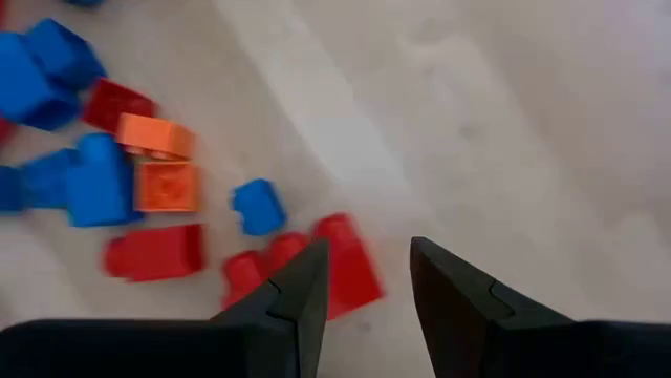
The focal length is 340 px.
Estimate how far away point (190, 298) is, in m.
0.234
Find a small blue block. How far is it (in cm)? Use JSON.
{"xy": [257, 205], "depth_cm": 20.9}
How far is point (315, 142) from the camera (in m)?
0.237
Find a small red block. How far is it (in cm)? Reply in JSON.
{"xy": [115, 100], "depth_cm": 22.0}
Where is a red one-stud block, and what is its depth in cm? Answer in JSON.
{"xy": [157, 253], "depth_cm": 20.6}
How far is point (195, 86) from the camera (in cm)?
24.0
